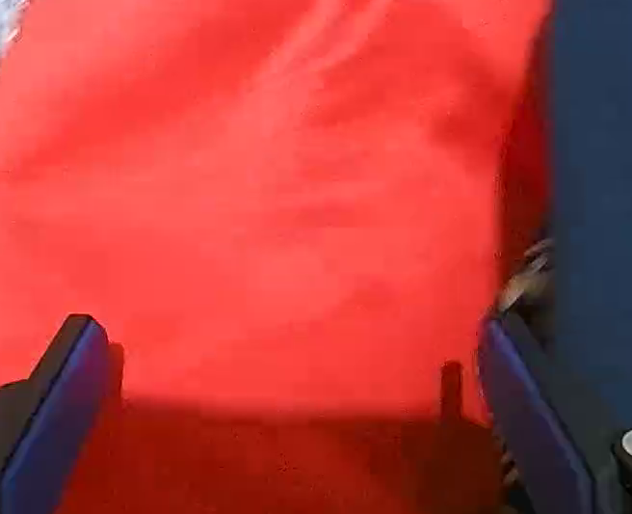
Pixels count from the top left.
The spot at <54, 130> is farther from the camera than the spot at <546, 464> by 6.4 cm.
The range from the camera to the spot at <512, 177> is 16.4 cm.
The camera is separated from the spot at <574, 58> by 13.4 cm.
Looking through the camera, the spot at <28, 163> is about 14.1 cm away.
The estimated depth of the spot at <476, 424> from the camera is 14.5 cm.
Relative to the camera, the spot at <555, 487> sits at a depth of 7.8 cm.
